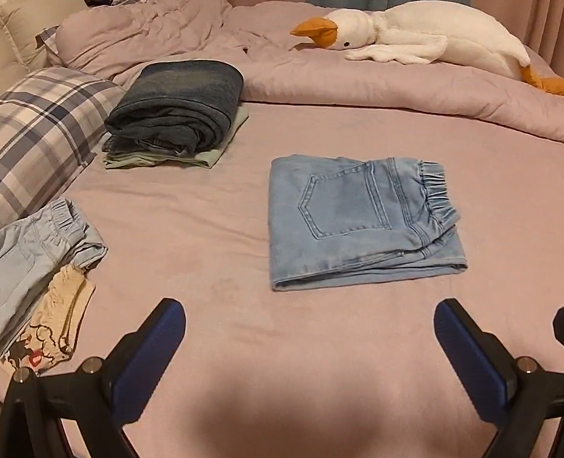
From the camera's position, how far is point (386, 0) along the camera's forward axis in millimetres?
984

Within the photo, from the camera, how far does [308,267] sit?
288mm

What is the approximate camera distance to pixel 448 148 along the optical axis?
0.467m

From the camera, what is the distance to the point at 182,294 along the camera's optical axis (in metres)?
0.314

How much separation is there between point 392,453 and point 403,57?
74.4 centimetres

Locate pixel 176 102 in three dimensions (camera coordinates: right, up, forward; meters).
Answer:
(-0.163, 0.188, 0.411)

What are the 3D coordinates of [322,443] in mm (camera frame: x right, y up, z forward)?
(29, -177, 203)

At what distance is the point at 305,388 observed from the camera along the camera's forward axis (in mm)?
238

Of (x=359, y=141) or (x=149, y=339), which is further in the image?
(x=359, y=141)

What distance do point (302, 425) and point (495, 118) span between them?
678mm

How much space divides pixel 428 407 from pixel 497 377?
202mm

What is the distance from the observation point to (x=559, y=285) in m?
0.259

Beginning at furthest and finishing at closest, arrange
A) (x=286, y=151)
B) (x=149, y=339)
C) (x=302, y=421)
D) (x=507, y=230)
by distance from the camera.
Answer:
(x=286, y=151), (x=507, y=230), (x=302, y=421), (x=149, y=339)

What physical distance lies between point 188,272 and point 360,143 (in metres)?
0.344

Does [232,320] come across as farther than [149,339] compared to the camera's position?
Yes

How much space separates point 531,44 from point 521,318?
151.1 centimetres

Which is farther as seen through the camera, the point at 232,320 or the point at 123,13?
the point at 123,13

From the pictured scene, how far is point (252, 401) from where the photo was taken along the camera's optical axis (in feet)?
0.766

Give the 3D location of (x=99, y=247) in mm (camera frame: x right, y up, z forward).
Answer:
(-246, -27, 353)

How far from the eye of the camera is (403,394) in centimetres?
22.1

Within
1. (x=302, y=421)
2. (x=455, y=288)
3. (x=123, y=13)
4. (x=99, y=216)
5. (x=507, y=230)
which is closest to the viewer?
(x=302, y=421)

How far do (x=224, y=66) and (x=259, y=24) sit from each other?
0.543m

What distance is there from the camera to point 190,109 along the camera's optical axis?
419 millimetres
